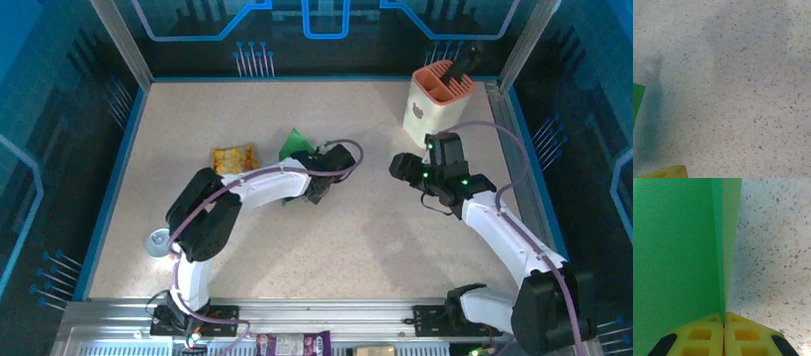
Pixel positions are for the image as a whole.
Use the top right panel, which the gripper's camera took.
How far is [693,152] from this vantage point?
0.961ft

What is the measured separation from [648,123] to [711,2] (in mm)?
223

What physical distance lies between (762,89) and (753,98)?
1.6cm

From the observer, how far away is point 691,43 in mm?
337

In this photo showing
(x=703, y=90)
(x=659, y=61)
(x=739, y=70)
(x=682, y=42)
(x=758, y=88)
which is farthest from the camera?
(x=659, y=61)

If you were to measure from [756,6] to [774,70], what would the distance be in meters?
0.095

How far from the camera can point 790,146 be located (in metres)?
0.214

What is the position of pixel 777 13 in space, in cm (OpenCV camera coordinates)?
(6.9, -9.4, 25.5)

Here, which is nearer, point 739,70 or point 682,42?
point 739,70

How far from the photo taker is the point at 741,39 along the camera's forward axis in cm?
28.0

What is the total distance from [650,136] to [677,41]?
164mm

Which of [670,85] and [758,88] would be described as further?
[670,85]

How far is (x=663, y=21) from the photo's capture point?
391mm

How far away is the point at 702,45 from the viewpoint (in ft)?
1.055

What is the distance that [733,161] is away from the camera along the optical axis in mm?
252

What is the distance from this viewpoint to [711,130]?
281 millimetres

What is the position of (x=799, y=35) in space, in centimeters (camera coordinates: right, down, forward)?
(9.0, -6.2, 23.2)

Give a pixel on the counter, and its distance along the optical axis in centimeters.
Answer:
(789, 86), 22.7 centimeters
